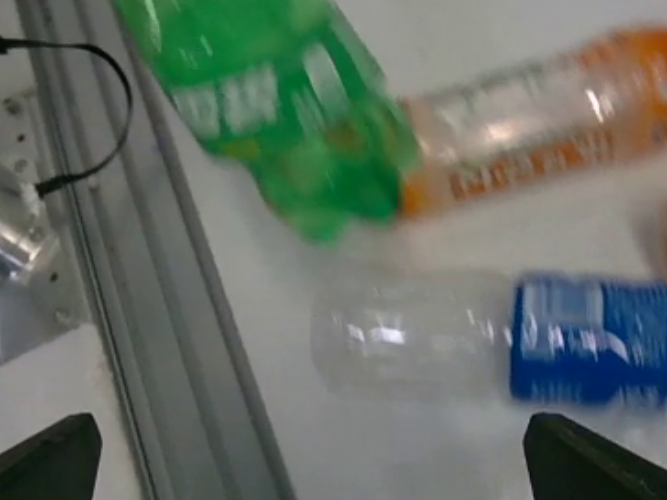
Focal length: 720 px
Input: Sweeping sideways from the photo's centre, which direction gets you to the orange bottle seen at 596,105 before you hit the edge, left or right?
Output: right
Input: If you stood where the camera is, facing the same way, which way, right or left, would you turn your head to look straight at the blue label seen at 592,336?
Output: right
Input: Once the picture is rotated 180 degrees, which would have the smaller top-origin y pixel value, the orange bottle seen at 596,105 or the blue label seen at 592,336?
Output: the blue label
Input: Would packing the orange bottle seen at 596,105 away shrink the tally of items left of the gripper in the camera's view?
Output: no
